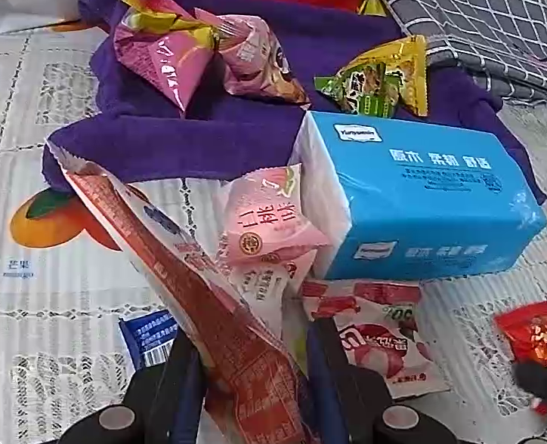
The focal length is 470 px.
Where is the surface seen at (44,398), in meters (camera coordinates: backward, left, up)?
(-0.179, 0.102, -0.080)

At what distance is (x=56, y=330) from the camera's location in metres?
0.203

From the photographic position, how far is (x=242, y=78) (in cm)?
32.4

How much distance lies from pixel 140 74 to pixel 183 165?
7.2cm

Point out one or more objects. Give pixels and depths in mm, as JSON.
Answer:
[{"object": "tissue pack", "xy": [423, 201], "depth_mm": 241}, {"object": "pale pink pack", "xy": [268, 217], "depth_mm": 242}, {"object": "pink packs", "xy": [204, 50], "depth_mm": 294}, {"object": "lychee pack", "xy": [378, 341], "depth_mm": 226}, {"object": "green pack", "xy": [378, 77], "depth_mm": 338}, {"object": "purple towel", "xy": [143, 134], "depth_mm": 258}]

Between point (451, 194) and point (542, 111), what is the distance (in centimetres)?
38.4

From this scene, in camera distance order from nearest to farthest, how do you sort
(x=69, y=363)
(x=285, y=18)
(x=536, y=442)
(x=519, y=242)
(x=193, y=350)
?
(x=536, y=442)
(x=193, y=350)
(x=69, y=363)
(x=519, y=242)
(x=285, y=18)

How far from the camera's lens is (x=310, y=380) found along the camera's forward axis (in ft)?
0.373

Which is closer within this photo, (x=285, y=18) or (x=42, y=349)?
(x=42, y=349)

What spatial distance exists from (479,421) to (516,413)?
0.099ft

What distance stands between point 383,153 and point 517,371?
0.150 meters

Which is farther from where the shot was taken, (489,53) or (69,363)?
(489,53)

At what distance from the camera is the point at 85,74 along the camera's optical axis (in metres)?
0.332

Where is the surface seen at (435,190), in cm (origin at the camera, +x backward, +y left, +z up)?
(-24.8, -9.0, 1.7)

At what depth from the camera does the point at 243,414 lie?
10.8 centimetres

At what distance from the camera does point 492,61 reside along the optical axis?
440 millimetres

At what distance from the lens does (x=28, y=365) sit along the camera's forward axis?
0.187m

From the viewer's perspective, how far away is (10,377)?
0.590 feet
